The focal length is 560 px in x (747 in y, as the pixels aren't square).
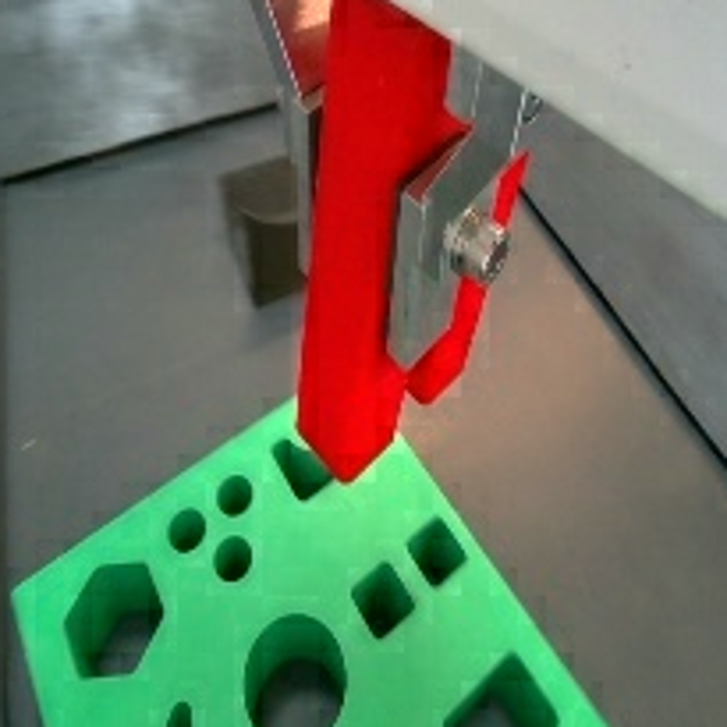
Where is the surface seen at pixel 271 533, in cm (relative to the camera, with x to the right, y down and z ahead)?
(-5.4, 7.4, 31.8)

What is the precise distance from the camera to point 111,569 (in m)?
0.305

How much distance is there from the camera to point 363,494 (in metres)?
0.335

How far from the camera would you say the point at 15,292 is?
47.9 cm

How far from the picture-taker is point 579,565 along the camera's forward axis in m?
0.372

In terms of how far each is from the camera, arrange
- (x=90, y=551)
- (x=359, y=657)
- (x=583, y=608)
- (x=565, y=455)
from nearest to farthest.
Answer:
(x=359, y=657) → (x=90, y=551) → (x=583, y=608) → (x=565, y=455)

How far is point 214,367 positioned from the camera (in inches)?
17.56

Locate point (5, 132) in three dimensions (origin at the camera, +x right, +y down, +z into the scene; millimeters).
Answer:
(-362, -175, 548)

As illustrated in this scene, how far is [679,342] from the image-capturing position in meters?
0.451

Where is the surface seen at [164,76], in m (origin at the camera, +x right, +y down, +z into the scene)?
(-0.214, -0.232, 0.598)

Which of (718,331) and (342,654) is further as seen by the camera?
(718,331)

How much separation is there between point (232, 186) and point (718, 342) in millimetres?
418

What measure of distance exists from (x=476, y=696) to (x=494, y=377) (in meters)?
0.204

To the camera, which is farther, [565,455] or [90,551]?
[565,455]

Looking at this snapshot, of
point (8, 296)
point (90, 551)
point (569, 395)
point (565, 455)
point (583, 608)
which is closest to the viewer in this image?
point (90, 551)

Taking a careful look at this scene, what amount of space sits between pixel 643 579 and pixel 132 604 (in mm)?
329

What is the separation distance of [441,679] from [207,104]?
20.34 inches

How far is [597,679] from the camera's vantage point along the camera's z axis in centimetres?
33.3

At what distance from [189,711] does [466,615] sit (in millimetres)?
150

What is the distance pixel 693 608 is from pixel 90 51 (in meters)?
0.651

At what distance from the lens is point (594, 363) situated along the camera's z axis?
46.6cm

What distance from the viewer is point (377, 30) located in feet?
0.326

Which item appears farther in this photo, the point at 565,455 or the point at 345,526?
the point at 565,455
